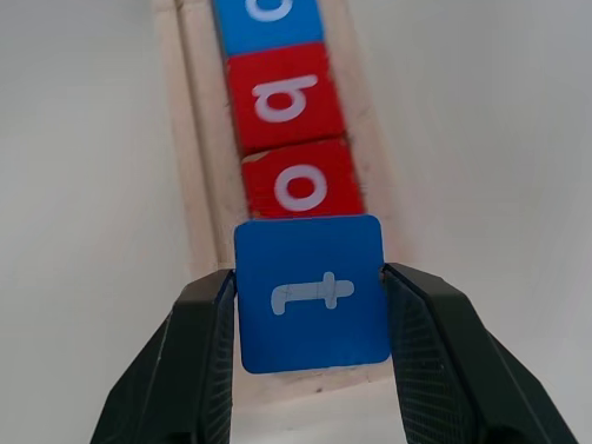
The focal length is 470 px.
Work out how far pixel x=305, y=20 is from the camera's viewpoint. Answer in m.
0.135 m.
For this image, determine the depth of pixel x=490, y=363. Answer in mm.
64 mm.
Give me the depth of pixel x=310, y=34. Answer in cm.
13.4 cm.
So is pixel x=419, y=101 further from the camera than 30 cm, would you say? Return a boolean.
False
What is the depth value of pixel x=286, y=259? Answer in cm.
9.7 cm.
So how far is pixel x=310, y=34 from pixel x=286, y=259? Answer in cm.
7.1 cm.
